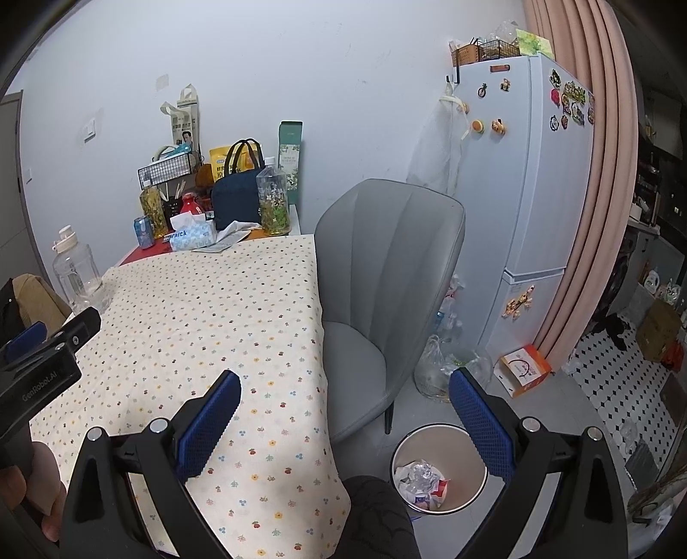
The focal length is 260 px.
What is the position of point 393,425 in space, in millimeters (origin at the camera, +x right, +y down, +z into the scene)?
(210, 551, 1008)

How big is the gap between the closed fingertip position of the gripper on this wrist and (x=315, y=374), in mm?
244

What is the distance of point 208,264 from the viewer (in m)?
0.616

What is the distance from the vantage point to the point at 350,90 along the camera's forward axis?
88.8cm

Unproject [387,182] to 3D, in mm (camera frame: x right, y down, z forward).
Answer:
(131, -332, 729)

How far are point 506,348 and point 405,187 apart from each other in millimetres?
979

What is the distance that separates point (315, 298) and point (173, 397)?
31.9cm

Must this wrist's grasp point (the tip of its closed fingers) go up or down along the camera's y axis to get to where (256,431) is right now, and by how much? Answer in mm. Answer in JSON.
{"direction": "down", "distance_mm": 125}

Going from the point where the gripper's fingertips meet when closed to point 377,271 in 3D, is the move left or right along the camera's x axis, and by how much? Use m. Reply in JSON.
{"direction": "right", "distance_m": 0.096}

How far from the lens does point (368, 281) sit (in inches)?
30.69

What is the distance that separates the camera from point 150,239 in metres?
0.750

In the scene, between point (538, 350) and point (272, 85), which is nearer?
point (272, 85)

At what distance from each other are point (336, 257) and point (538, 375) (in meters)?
1.149

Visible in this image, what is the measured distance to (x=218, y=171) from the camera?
2.760ft

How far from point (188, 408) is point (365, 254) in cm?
72.1

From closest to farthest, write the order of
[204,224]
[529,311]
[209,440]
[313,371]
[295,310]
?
1. [209,440]
2. [313,371]
3. [295,310]
4. [204,224]
5. [529,311]

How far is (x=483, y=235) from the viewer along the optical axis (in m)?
0.989

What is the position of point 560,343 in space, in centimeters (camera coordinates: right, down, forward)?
(112.3, 25.4, 100.4)

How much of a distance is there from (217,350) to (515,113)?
111.8cm

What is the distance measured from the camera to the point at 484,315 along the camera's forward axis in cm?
106.3

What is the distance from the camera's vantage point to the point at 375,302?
30.73 inches

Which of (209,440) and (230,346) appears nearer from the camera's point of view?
(209,440)

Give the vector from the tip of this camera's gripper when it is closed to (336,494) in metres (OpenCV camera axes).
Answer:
(-0.009, 0.185, 0.103)

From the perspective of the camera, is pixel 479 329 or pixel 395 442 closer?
pixel 395 442

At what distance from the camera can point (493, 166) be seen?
823 millimetres

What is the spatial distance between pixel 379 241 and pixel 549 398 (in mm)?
1231

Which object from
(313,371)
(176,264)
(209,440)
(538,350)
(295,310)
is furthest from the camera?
(538,350)
